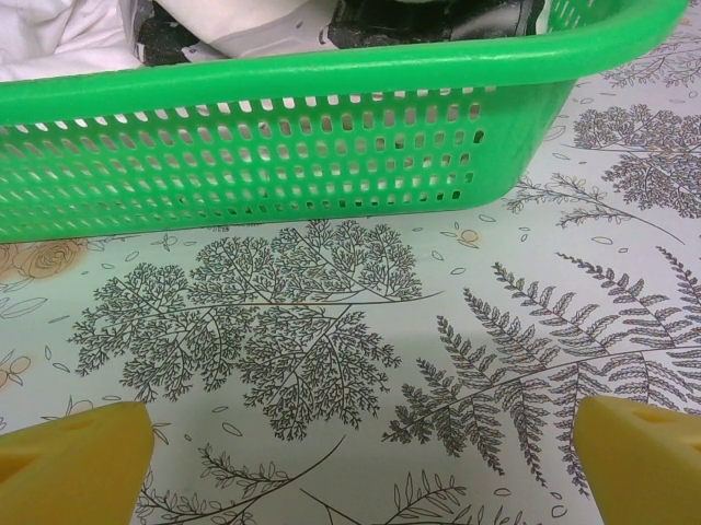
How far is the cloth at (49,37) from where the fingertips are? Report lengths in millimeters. 305 millimetres
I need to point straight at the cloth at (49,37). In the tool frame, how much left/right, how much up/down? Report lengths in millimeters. 189 millimetres to the left and 83 millimetres up
